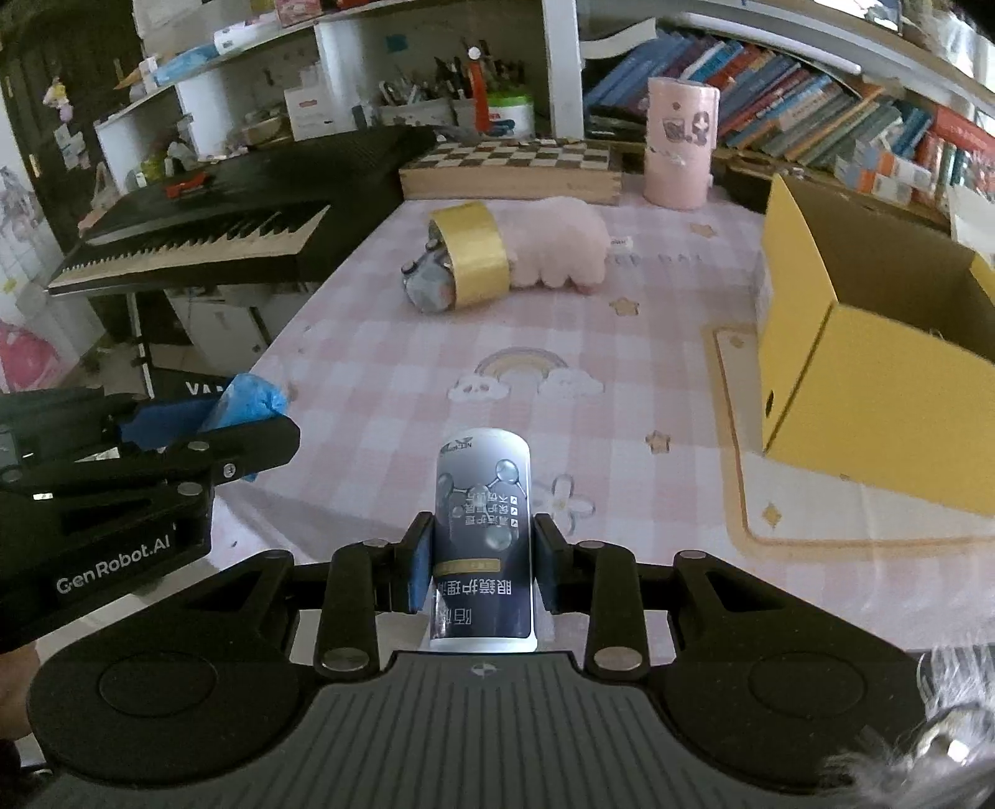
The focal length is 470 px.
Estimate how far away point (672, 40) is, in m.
0.48
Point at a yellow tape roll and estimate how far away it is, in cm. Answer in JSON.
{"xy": [482, 274], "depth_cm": 33.6}
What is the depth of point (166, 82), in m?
0.67
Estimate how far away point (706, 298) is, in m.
0.37
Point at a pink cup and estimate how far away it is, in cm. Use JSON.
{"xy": [682, 119], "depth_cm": 41.3}
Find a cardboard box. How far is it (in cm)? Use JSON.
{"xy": [851, 279], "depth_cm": 31.3}
